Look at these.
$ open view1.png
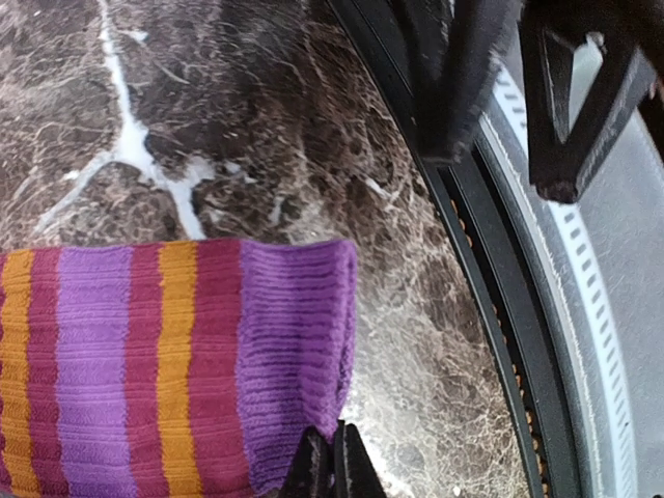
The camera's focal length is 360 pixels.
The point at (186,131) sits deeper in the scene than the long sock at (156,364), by 1 inch.
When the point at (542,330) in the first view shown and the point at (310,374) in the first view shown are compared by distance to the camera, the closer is the point at (310,374) in the first view shown.
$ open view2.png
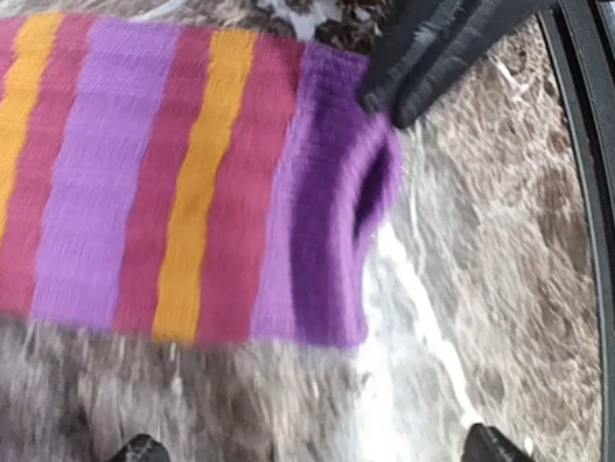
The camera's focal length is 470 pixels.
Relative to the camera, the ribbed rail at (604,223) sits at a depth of 6 inches.
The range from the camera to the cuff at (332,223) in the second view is 4 inches.
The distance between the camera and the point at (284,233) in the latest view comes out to 4 inches.
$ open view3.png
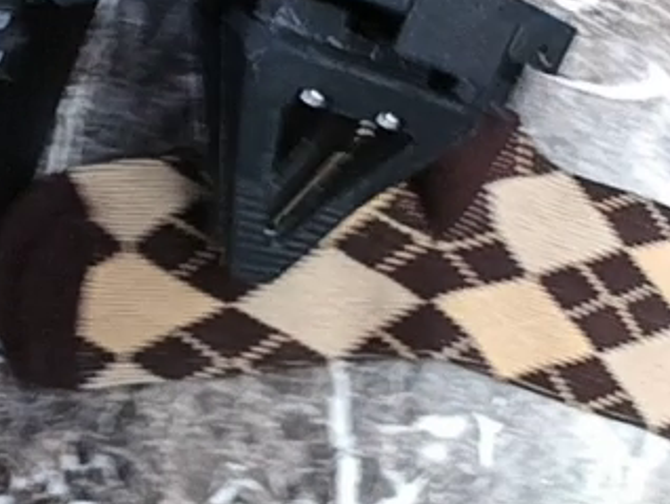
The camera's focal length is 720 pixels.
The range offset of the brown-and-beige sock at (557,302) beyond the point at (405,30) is 3 inches.
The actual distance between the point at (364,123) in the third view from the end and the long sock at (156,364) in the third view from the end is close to 5 inches.
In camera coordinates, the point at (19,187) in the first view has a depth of 4 inches.
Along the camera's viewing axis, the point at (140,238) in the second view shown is 4 inches out.
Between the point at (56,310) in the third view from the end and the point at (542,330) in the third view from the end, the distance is 8 inches.
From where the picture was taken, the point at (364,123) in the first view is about 6 inches away.
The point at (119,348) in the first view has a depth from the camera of 3 inches.
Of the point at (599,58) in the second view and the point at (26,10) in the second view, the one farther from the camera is the point at (599,58) in the second view.
